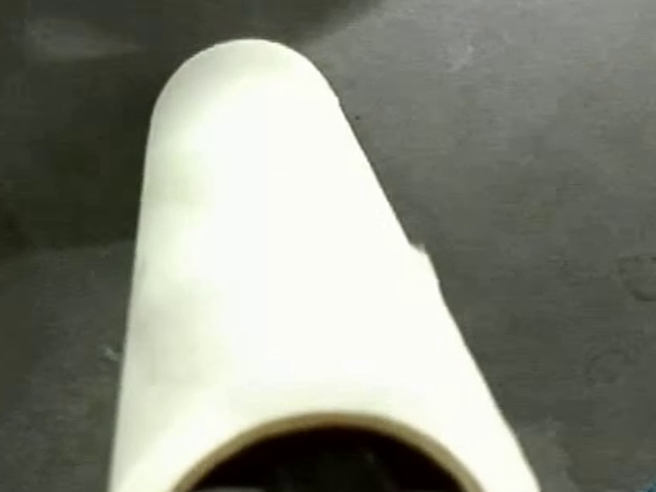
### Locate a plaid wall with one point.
I don't see any plaid wall in this image.

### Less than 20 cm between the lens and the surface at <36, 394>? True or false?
False.

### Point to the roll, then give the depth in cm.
<273, 266>, 17 cm

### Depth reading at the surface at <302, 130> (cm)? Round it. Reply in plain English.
Estimated at 24 cm.

